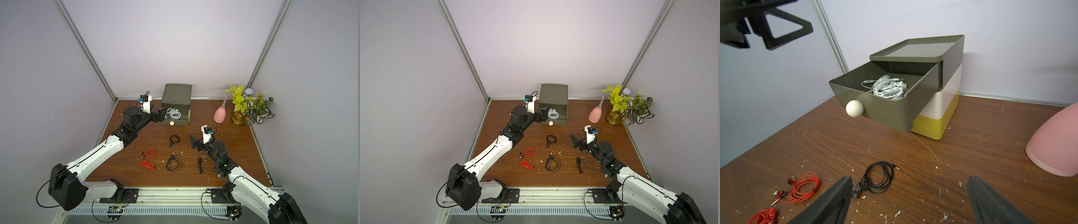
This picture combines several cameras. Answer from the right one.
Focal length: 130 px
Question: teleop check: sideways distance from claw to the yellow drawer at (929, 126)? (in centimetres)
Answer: right 6.4 cm

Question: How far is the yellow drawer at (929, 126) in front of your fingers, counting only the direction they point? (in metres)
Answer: 0.231 m

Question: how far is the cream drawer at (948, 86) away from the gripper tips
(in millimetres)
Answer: 273 mm

